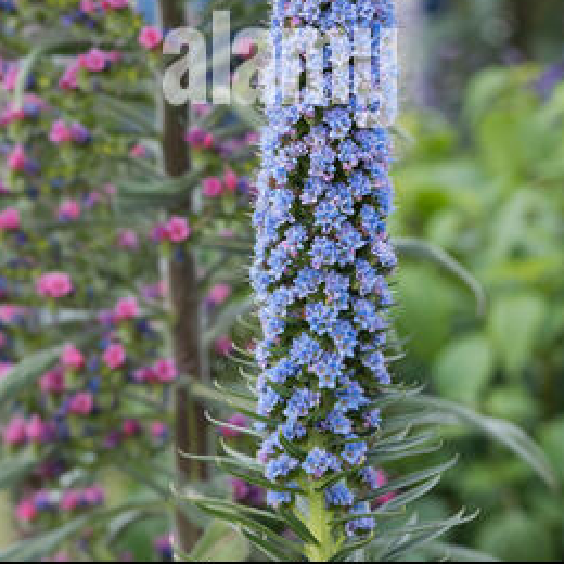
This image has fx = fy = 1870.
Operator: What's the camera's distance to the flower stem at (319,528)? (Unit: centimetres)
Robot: 79.8 centimetres
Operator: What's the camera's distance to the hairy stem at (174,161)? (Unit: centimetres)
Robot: 109.4 centimetres
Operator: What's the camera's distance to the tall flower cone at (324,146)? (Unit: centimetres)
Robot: 77.5 centimetres
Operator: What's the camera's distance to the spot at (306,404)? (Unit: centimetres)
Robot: 78.3 centimetres
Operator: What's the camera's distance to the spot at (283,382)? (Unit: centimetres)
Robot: 78.7 centimetres
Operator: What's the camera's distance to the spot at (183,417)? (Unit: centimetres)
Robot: 110.5 centimetres
